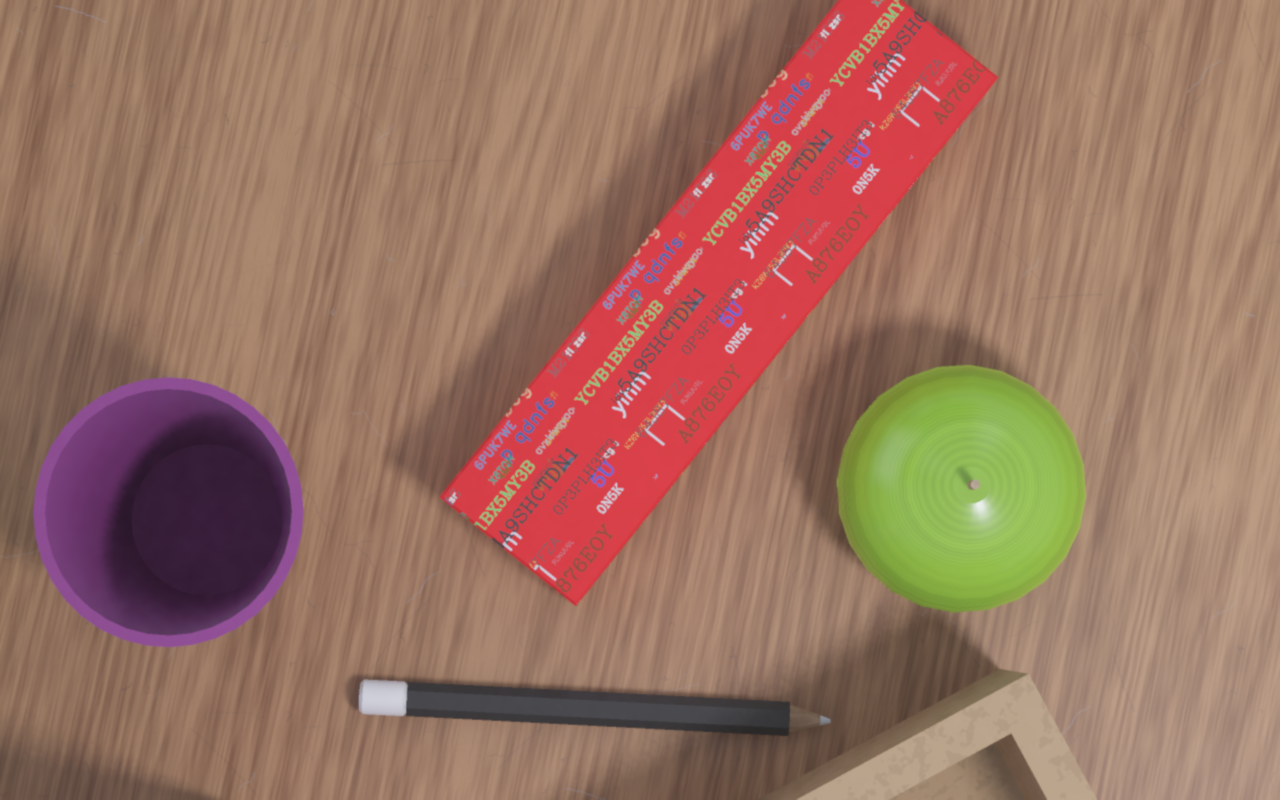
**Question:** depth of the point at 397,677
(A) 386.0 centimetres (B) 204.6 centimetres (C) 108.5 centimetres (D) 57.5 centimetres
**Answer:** C

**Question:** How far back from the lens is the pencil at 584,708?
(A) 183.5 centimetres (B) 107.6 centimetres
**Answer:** B

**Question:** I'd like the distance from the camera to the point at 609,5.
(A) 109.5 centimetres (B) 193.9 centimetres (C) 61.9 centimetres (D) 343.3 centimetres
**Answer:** A

